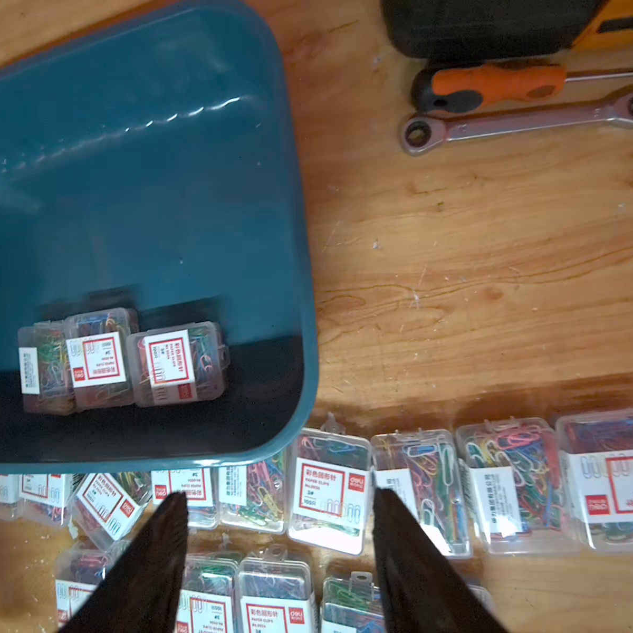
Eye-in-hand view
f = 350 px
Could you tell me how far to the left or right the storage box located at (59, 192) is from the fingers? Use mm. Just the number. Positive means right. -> -196
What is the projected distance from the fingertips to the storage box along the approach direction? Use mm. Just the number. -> 253
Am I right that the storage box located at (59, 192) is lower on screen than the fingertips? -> no
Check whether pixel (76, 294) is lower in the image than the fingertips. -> no
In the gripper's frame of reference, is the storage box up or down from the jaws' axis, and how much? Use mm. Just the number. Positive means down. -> -34
